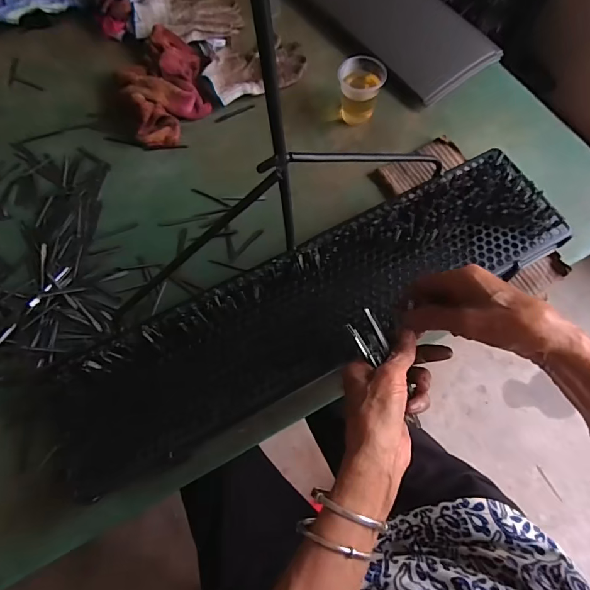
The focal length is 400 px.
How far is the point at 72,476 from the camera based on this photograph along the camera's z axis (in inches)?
16.54

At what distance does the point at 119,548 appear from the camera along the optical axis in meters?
0.909

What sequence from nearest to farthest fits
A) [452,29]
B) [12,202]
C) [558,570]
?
[558,570]
[12,202]
[452,29]

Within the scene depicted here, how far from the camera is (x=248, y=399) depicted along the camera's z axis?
0.415 metres

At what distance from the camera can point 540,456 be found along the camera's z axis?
3.282ft

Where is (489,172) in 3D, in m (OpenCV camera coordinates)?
(0.236, -0.149, 0.483)

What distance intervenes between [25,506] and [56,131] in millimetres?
528

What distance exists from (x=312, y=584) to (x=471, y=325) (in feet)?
0.760

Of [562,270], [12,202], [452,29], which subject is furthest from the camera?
[452,29]

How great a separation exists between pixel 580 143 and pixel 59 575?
4.344ft

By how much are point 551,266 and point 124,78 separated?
67.2cm

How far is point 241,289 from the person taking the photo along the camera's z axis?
43.3 centimetres

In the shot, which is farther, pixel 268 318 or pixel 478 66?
pixel 478 66

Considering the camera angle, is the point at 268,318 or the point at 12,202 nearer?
the point at 268,318

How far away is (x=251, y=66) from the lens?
2.139 feet

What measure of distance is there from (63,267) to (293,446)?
2.370ft

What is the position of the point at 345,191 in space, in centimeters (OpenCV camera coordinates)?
(7.5, -15.4, 59.3)

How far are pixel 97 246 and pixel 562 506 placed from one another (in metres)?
1.164

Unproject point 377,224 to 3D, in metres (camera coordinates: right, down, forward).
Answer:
(0.095, -0.081, 0.457)

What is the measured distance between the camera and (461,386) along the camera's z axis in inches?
41.74

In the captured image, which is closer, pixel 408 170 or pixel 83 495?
pixel 83 495

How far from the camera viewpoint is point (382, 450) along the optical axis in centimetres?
30.3

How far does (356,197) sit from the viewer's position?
591 millimetres
